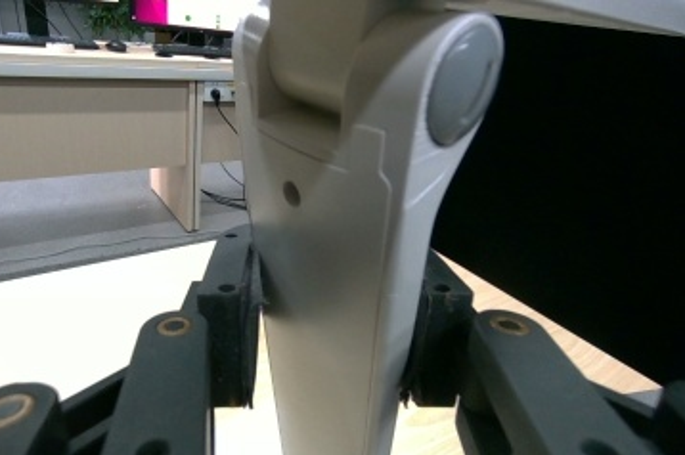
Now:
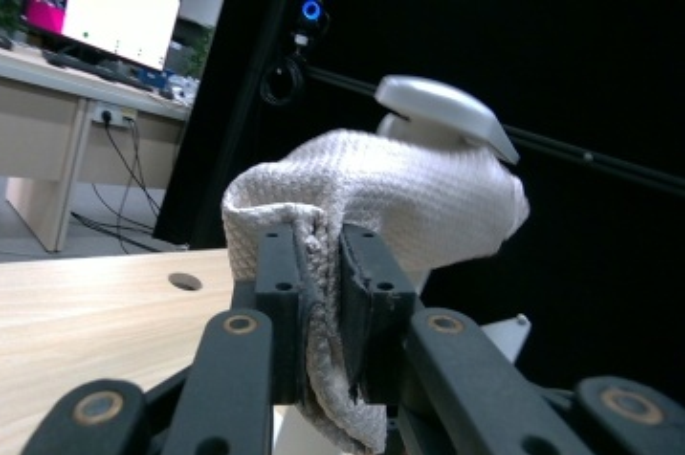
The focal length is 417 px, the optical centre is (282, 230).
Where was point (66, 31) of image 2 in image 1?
[171, 20]
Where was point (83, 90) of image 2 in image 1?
[189, 74]
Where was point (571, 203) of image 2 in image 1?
out of view
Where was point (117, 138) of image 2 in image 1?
[229, 114]
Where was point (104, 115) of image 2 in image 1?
[213, 94]
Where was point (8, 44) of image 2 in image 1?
[123, 47]
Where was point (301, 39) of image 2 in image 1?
out of view
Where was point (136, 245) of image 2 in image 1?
hidden
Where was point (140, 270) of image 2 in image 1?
hidden
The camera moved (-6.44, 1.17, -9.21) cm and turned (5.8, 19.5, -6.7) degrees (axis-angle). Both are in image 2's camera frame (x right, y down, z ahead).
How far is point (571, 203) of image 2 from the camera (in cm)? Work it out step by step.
Same point in image 1: out of view, so can't triangulate
Estimated depth ≈ 107.0 cm
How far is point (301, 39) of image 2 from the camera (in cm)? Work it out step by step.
Same point in image 1: out of view, so can't triangulate
Estimated depth ≈ 148.9 cm
